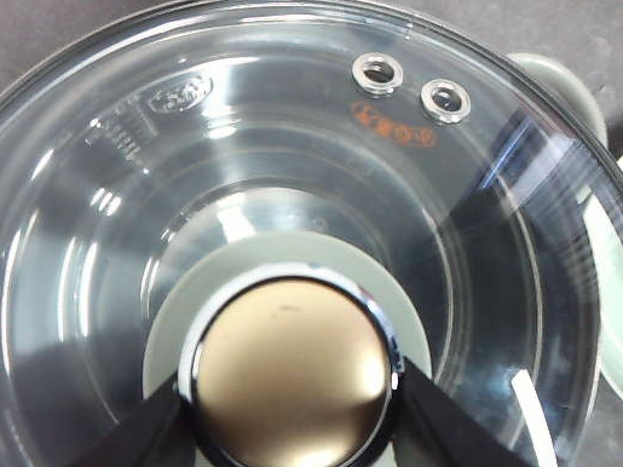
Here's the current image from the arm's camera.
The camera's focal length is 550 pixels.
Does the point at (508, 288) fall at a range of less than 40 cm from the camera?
yes

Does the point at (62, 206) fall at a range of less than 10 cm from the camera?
no

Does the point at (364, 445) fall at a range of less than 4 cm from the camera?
no

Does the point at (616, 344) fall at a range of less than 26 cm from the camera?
no

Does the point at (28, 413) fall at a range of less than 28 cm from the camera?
yes

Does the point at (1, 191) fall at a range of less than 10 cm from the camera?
no

